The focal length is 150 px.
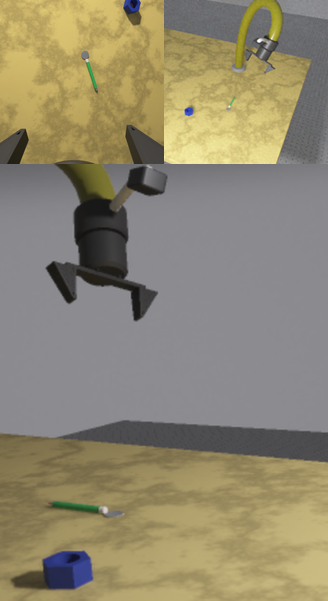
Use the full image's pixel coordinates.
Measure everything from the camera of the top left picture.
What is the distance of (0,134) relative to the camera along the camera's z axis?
339 millimetres

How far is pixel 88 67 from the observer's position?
37.9 cm

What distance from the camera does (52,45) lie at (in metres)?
0.36

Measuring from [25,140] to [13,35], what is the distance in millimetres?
270

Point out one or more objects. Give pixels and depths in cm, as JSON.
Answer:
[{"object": "pen", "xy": [91, 74], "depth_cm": 38.2}, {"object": "nut", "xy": [129, 8], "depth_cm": 38.8}, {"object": "coin", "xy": [84, 54], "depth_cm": 38.0}]

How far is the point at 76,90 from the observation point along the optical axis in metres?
0.38

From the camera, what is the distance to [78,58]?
378 millimetres

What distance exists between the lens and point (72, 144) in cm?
38.8

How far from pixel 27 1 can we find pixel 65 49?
0.14 meters

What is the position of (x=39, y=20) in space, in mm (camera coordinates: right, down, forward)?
(-100, -146, 346)

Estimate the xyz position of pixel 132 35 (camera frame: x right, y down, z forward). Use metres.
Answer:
(0.145, -0.135, 0.417)

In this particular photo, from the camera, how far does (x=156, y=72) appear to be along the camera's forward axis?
1.476ft

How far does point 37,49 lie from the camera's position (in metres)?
0.35

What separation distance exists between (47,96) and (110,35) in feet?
0.77

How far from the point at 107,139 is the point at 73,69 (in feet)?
0.73
